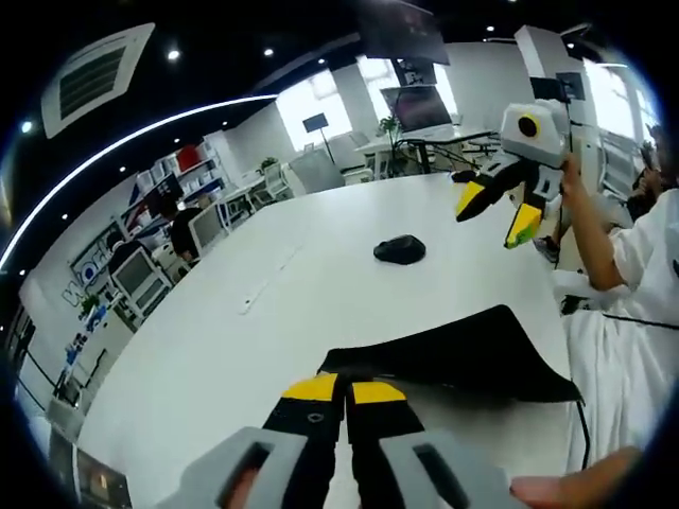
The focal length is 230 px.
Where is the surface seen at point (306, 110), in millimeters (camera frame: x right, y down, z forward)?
(-897, -3841, 4380)

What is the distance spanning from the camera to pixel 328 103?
4.120m

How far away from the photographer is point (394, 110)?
72.5 cm

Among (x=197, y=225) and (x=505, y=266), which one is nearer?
(x=505, y=266)

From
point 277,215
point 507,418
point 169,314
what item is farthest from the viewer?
point 277,215

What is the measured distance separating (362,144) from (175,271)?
109.50 inches

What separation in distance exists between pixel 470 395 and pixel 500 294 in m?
0.161

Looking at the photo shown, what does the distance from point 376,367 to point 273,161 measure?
4.239 meters

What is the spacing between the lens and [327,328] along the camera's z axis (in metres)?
0.343

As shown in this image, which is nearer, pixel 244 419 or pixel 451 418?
pixel 451 418

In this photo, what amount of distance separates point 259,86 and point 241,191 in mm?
2791

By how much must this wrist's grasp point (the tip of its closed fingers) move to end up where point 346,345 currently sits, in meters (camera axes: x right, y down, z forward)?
(0.007, 0.057, 0.180)

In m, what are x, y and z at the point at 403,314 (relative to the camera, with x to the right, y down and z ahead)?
(0.088, 0.066, 0.314)

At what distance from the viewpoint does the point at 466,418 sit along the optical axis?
0.168 metres

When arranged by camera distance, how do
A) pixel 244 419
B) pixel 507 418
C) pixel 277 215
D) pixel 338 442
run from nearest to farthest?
pixel 507 418 < pixel 338 442 < pixel 244 419 < pixel 277 215

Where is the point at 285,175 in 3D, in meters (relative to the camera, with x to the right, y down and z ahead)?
(-1.033, -1.693, 3.703)

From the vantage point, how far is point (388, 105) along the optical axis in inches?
28.34

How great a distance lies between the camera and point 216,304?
52.2cm

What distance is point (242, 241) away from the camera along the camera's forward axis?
0.862 meters

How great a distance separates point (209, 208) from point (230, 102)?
332.0 cm

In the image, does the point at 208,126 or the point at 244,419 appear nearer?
the point at 244,419

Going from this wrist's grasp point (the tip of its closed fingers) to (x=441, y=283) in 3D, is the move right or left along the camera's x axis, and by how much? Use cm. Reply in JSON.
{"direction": "right", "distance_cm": 16.1}

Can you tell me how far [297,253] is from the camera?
1.919 ft

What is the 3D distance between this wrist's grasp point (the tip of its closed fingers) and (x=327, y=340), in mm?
207

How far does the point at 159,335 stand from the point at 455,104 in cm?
501.6

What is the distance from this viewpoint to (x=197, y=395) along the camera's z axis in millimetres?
295

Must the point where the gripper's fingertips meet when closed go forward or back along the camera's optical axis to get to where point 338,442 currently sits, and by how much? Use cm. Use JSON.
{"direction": "forward", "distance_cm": 6.9}
